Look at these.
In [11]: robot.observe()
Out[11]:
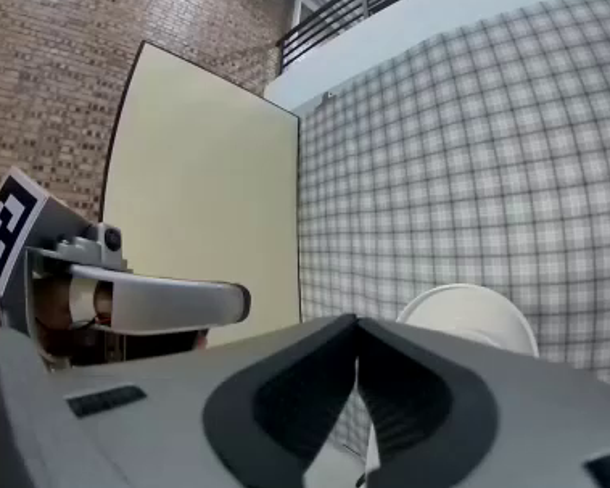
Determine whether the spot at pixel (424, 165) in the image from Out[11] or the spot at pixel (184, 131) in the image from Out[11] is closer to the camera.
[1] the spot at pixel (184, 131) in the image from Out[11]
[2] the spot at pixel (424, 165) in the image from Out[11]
[2]

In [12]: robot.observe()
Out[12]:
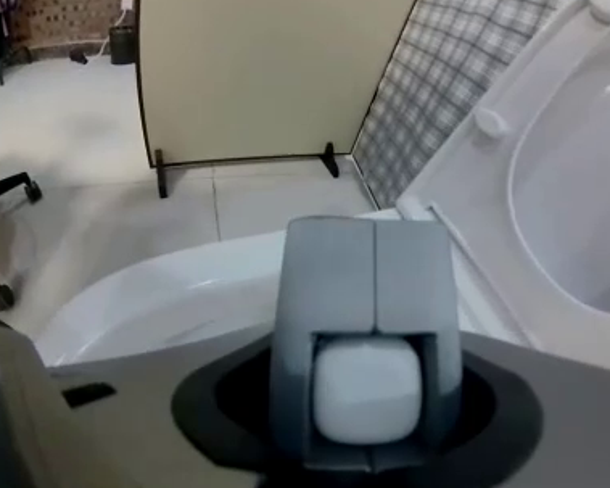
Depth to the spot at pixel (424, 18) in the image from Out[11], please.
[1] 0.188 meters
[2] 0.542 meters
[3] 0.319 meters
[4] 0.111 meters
[2]

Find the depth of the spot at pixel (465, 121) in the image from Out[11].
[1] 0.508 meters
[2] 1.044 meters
[1]

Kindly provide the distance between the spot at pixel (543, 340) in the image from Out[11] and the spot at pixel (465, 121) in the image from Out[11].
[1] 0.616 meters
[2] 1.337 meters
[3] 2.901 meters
[1]

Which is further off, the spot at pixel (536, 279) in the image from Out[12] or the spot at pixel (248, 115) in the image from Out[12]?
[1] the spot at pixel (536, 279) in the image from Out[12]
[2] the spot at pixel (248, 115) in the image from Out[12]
[2]

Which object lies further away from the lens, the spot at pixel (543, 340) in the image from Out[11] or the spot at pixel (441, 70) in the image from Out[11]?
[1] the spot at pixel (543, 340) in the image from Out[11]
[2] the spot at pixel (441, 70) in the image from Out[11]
[2]

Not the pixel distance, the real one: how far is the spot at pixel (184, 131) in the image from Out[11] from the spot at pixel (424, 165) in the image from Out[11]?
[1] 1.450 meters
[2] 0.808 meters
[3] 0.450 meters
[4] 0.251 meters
[2]

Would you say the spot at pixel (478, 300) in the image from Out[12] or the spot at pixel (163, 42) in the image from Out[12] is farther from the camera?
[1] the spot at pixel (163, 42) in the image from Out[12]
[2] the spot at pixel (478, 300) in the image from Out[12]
[1]

